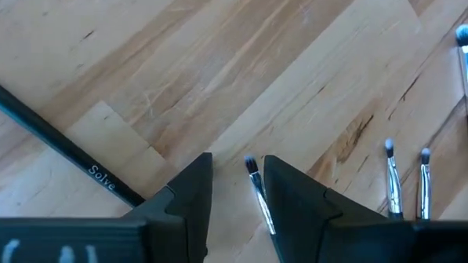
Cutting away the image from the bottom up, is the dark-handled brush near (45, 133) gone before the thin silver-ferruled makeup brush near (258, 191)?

No

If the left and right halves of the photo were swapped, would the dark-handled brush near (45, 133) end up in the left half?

No

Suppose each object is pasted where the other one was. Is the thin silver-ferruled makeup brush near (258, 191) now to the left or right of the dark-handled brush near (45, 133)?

Left

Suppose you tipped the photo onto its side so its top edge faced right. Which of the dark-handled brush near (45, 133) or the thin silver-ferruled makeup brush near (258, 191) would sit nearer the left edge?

The thin silver-ferruled makeup brush

